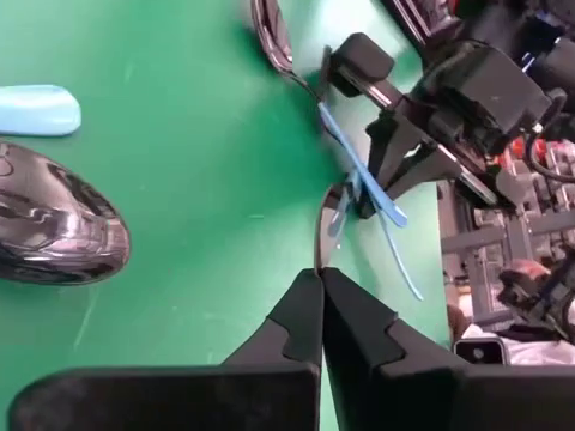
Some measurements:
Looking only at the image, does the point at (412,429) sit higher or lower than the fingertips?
In the image, the point at (412,429) appears lower than the fingertips.

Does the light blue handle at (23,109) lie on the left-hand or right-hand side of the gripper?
My answer: left.

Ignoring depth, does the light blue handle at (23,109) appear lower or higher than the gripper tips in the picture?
The light blue handle at (23,109) is higher in the picture.

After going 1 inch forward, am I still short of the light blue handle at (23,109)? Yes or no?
yes

